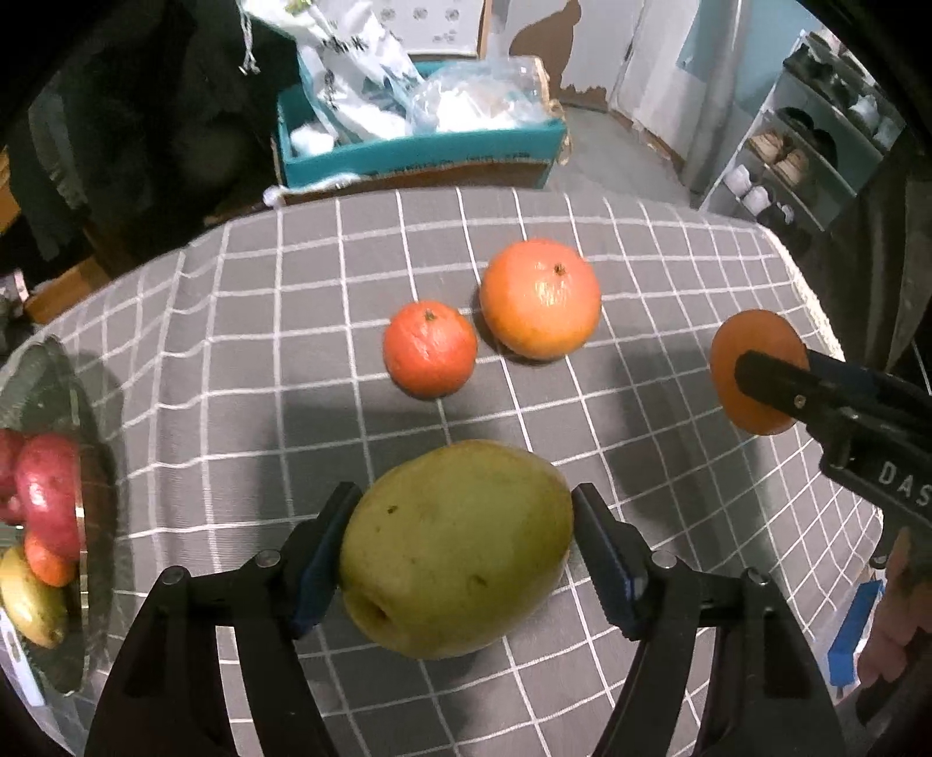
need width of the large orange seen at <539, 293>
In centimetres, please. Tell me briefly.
6.2 centimetres or so.
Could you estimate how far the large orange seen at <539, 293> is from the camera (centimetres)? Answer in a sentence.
It's roughly 16.0 centimetres from the lens.
